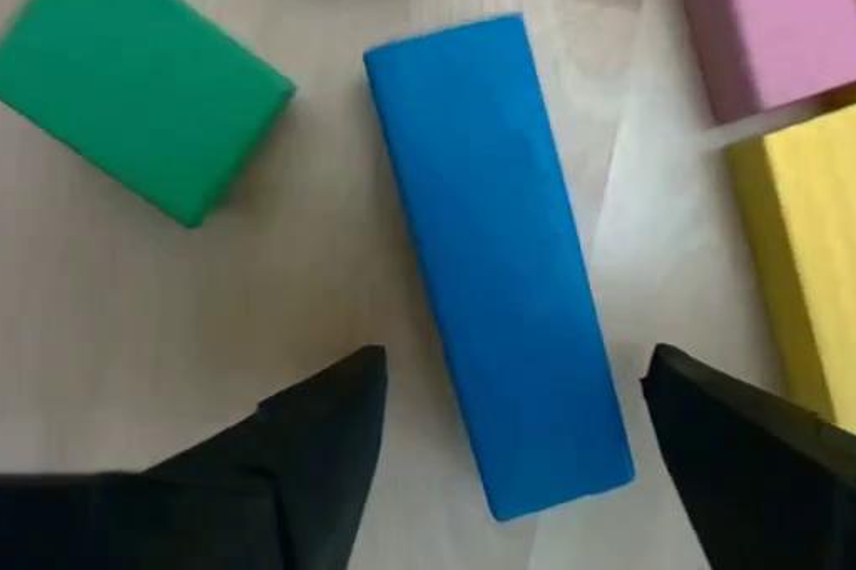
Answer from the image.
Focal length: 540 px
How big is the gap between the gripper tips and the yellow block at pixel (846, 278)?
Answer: Distance from the claw tips to the yellow block at pixel (846, 278) is estimated at 6.5 centimeters.
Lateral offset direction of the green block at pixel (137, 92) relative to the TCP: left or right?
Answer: The side of the gripper that the green block at pixel (137, 92) is on is the left.
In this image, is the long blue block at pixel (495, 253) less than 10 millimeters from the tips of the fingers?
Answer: No.
